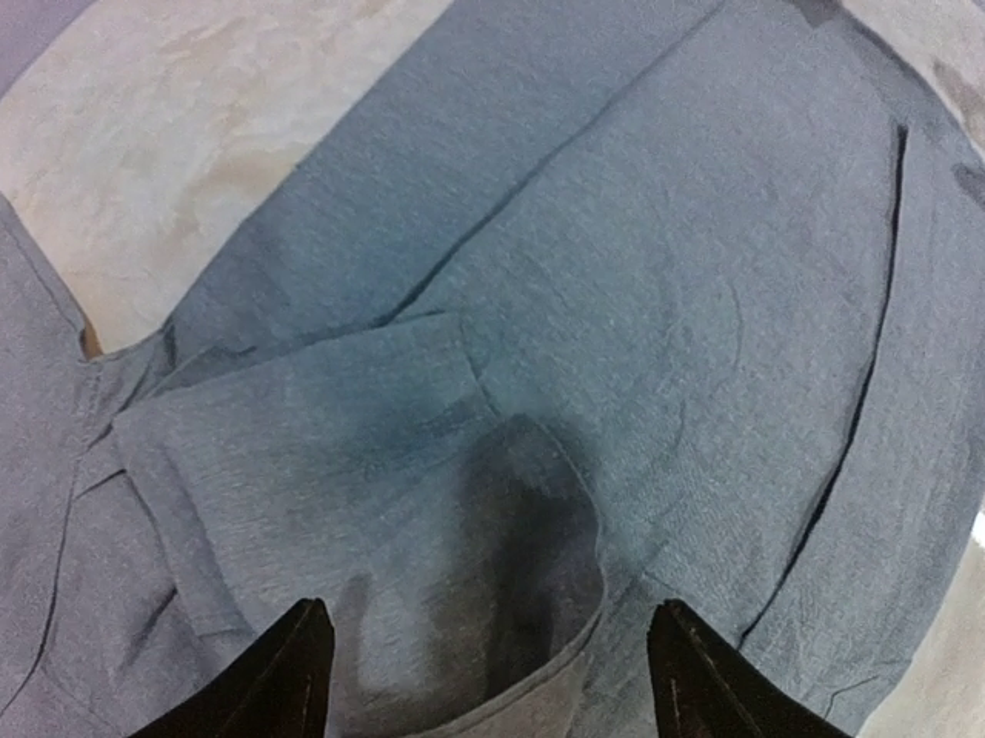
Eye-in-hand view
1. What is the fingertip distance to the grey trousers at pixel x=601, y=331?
Approximately 0.107 metres
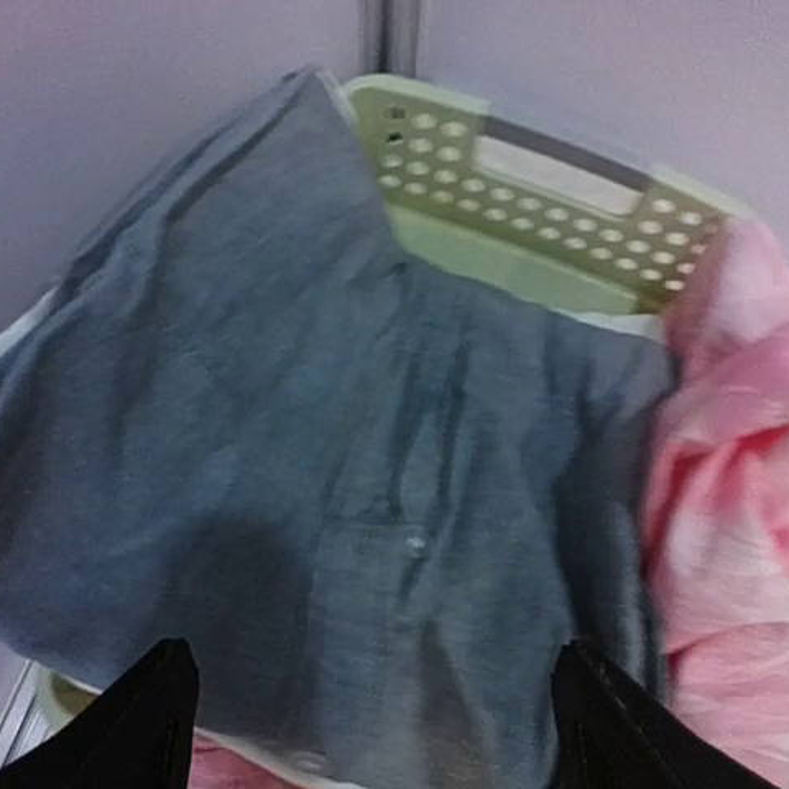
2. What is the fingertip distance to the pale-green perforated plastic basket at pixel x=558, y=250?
Approximately 0.244 metres
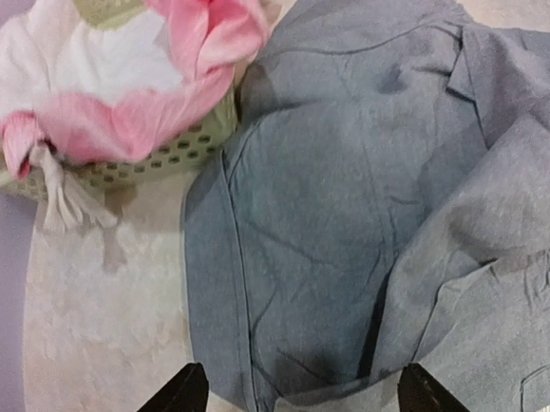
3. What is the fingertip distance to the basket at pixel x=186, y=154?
Approximately 0.171 metres
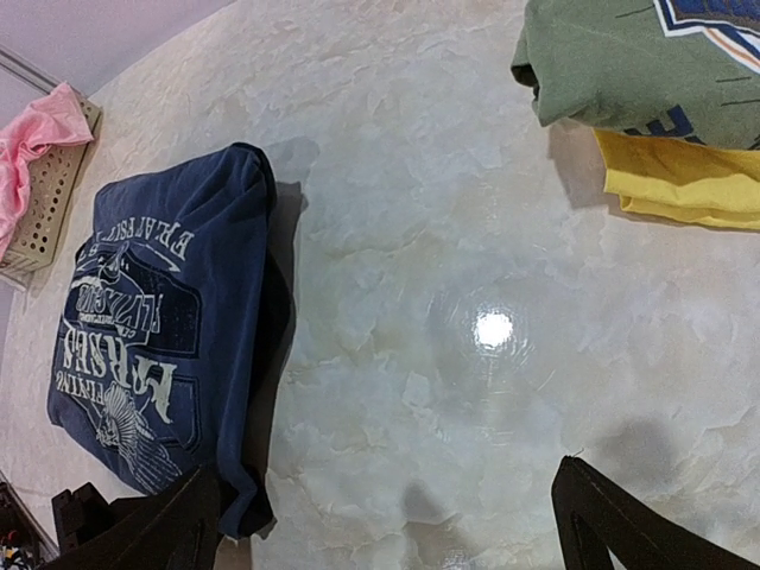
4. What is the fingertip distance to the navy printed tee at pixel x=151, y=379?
Approximately 0.188 metres
